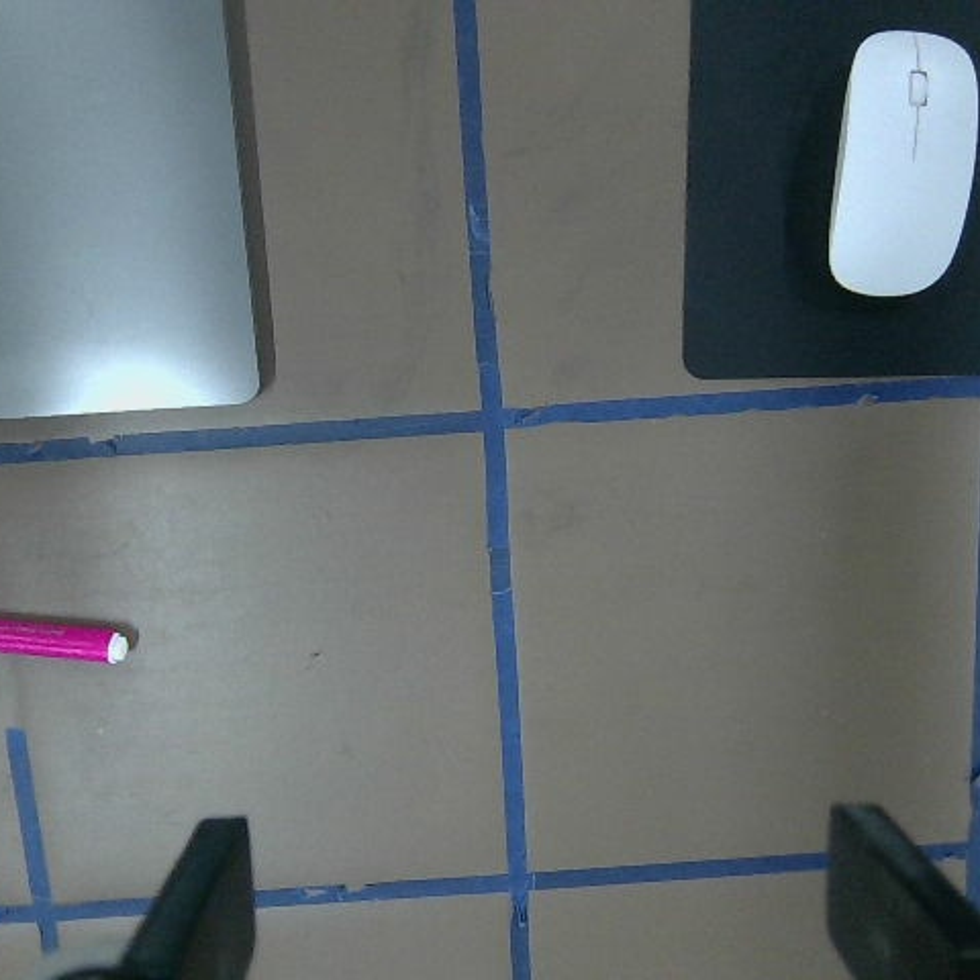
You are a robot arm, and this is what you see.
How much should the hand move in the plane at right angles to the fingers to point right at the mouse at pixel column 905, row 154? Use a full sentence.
Getting the TCP in line with the mouse at pixel column 905, row 154 takes 0.178 m right and 0.180 m up.
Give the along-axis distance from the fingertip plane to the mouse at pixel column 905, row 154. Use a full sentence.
The forward distance from the fingertips along the approach axis to the mouse at pixel column 905, row 154 is 0.265 m.
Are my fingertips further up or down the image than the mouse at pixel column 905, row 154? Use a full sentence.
The fingertips are further down in the image.
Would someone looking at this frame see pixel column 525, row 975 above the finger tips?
No.
